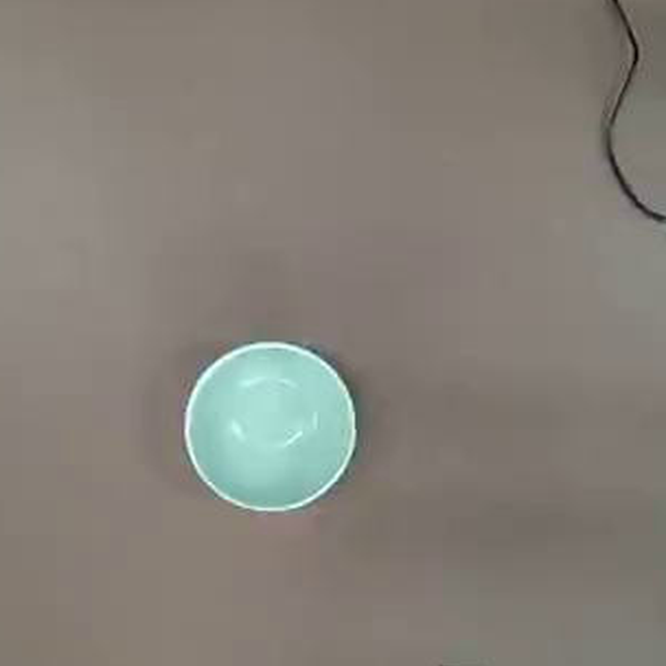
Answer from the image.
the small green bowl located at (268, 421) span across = 124 mm
